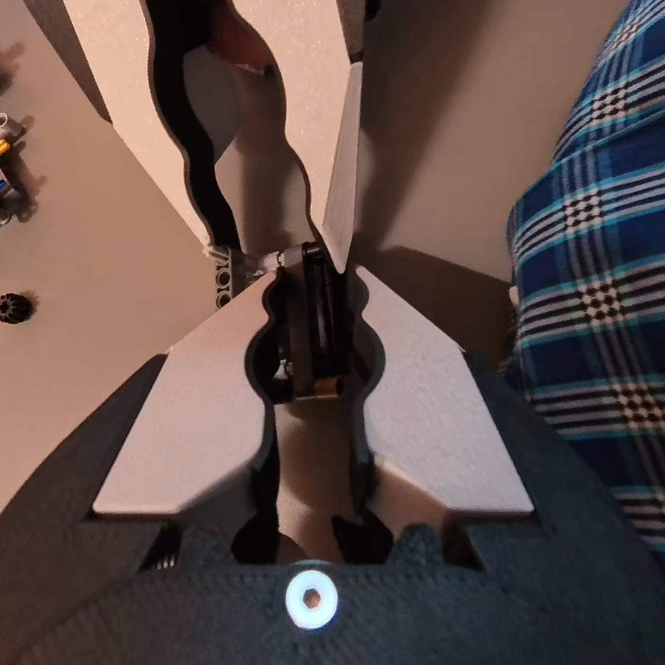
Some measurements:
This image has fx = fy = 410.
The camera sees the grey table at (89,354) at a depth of 0.172 m.
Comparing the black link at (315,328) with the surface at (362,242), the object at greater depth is the surface at (362,242).
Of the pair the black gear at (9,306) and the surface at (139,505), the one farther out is the black gear at (9,306).
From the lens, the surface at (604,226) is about 0.082 m away.
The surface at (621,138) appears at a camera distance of 0.084 m.
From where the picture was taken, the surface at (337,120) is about 0.108 m away.
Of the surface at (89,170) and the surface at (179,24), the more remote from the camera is the surface at (89,170).
